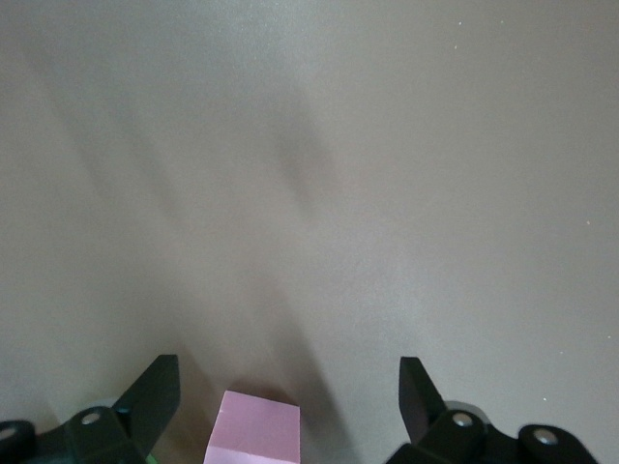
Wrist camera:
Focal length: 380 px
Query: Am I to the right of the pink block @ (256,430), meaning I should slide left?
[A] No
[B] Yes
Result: [B]
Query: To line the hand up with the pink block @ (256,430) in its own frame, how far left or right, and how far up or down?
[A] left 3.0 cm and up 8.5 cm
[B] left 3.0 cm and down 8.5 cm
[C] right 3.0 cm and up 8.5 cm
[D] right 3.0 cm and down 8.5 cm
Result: [B]
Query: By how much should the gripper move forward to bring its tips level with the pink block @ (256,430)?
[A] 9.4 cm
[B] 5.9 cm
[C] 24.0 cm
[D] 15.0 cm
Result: [A]
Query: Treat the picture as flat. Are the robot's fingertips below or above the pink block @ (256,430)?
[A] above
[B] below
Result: [A]
